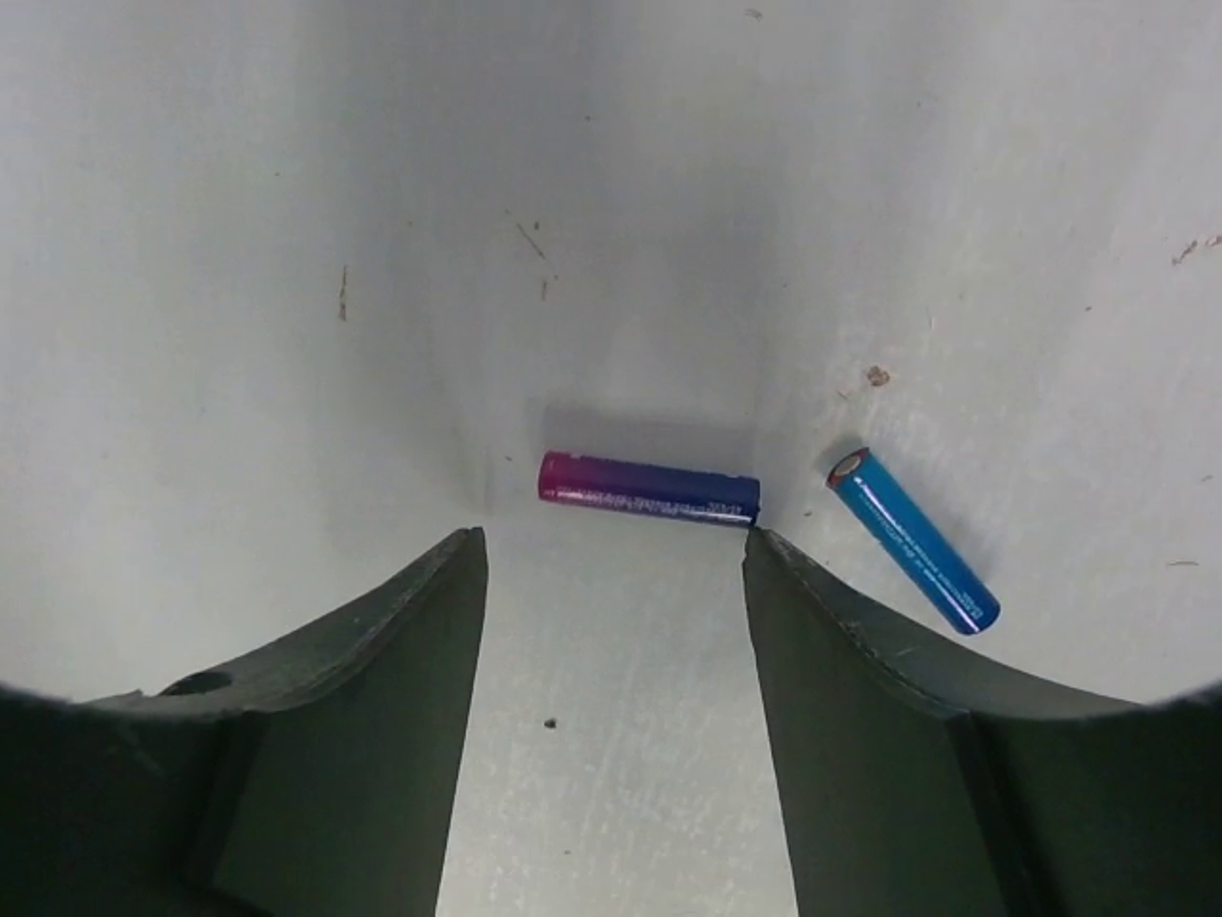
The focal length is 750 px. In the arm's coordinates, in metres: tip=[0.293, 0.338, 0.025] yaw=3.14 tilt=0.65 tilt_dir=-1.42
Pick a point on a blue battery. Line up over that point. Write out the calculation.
Blue battery: pixel (860, 478)
Going straight down, the gripper lands at: (618, 535)
Gap right in the picture ≈ 0.047 m
Gap up in the picture ≈ 0.016 m
Picture right, in the arm's axes = (cos(yaw), sin(yaw)) = (cos(3.14), sin(3.14)) = (-1.000, 0.002)
Picture up, in the arm's axes = (-sin(yaw), cos(yaw)) = (-0.002, -1.000)
Move = gap right × picture right + gap up × picture up = 0.047 × (-1.000, 0.002) + 0.016 × (-0.002, -1.000) = (-0.047, -0.016) m
Target = tip + move = (0.293, 0.338) + (-0.047, -0.016) = (0.246, 0.322) m
Length of the move = √((-0.047)² + (-0.016)²) = 0.050 m
Already lined up (within 0.02 m)? 0.050 ≥ 0.02, so no
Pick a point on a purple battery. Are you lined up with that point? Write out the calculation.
Purple battery: pixel (569, 478)
Going straight down, the gripper lands at: (618, 535)
Gap right in the picture ≈ -0.008 m
Gap up in the picture ≈ 0.015 m
Picture right, in the arm's axes = (cos(yaw), sin(yaw)) = (cos(3.14), sin(3.14)) = (-1.000, 0.002)
Picture up, in the arm's axes = (-sin(yaw), cos(yaw)) = (-0.002, -1.000)
Move = gap right × picture right + gap up × picture up = -0.008 × (-1.000, 0.002) + 0.015 × (-0.002, -1.000) = (0.008, -0.015) m
Target = tip + move = (0.293, 0.338) + (0.008, -0.015) = (0.301, 0.323) m
Length of the move = √(0.008² + (-0.015)²) = 0.017 m
Lined up (within 0.02 m)? 0.017 < 0.02, so yes
